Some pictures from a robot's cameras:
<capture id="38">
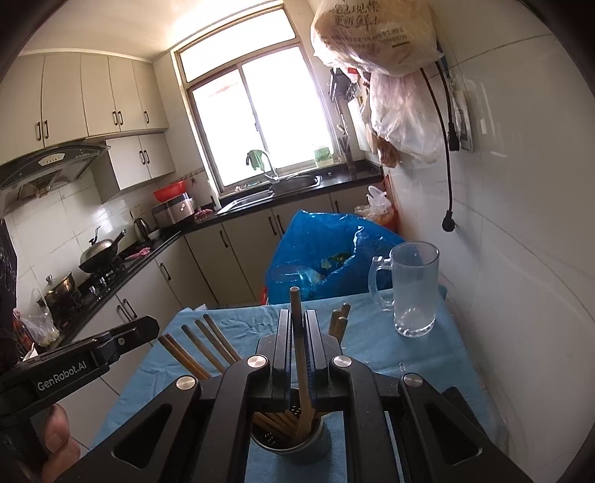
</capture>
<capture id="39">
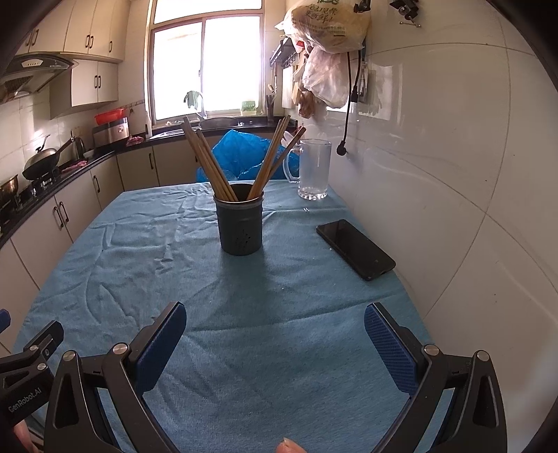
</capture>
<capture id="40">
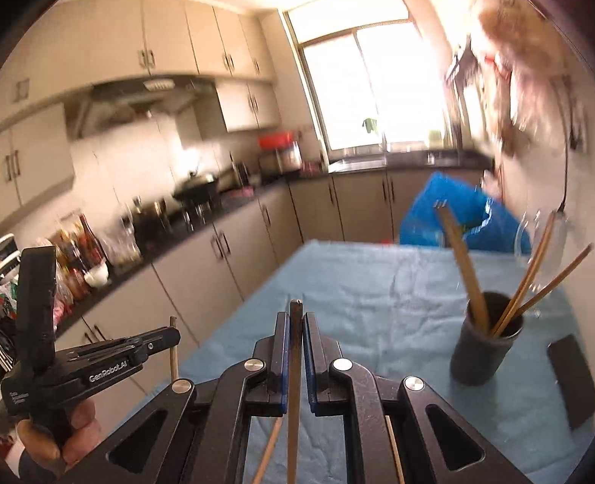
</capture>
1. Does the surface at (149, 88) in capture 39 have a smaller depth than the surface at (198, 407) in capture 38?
nope
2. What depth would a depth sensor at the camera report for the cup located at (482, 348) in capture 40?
17.0 centimeters
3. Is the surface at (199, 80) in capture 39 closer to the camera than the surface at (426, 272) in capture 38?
nope
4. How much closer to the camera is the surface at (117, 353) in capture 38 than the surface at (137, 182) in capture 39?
134.1 centimeters
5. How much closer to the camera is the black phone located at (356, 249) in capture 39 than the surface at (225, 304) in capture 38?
151.0 centimeters
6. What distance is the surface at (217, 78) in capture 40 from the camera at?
131.7 centimeters
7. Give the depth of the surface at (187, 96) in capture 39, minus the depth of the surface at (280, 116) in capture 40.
-63.3 centimeters
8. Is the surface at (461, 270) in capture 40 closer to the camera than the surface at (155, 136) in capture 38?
yep
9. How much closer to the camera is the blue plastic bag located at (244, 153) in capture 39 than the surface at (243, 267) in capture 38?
79.6 centimeters
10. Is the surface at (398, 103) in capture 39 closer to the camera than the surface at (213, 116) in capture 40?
yep
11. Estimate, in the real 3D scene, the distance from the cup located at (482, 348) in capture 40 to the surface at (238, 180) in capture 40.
196.0 centimeters
